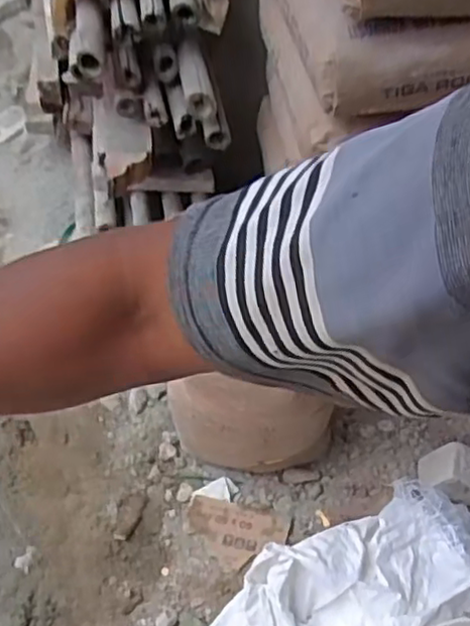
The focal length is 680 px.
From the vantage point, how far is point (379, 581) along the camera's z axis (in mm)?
1209

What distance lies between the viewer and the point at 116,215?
1.64 meters

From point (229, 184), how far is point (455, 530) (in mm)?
1003

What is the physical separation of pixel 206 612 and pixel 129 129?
1.01m

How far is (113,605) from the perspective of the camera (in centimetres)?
136.8

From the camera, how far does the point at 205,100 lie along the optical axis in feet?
4.90

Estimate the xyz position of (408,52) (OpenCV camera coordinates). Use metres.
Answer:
(0.271, -0.386, 1.089)

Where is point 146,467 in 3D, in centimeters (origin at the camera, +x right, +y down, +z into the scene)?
(-20.2, 36.8, 158.4)

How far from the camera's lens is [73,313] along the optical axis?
0.37m

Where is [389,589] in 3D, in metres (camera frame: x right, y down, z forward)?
(0.294, 0.527, 1.199)

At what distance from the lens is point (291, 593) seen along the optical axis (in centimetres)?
120.4

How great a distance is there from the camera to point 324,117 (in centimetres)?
119.3

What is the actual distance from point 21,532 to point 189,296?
1.43 m

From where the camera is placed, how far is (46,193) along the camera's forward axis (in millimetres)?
2290

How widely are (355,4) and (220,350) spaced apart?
90.8 cm

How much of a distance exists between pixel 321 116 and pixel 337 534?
2.530 ft

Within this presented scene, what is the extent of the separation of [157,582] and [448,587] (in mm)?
608

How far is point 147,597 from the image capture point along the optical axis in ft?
4.51
